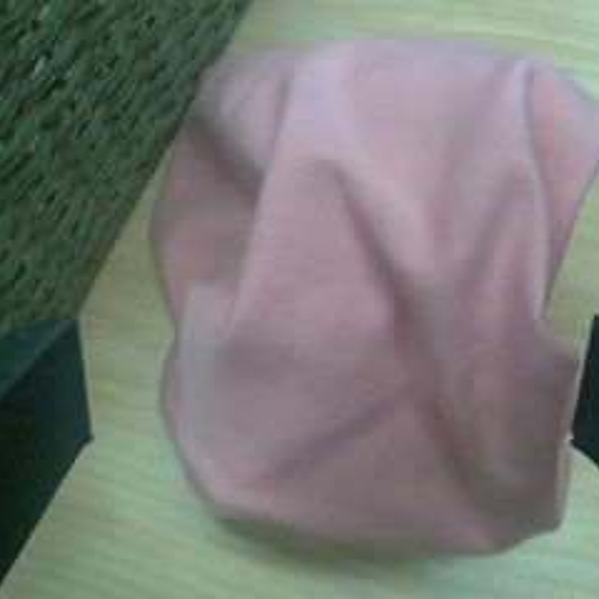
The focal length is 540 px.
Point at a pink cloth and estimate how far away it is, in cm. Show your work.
Location: (385, 165)
Edge pixels: (332, 538), (406, 42)
Size in the image = sqrt((406 - 332)^2 + (538 - 42)^2) = 501 px
Actual size ≈ 12.6 cm
Distance from the camera = focal length * actual size / size in the image = 540 * 12.6 / 501 = 13.6 cm
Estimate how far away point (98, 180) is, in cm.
19.5
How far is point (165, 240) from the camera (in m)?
0.22
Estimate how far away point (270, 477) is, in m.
0.12
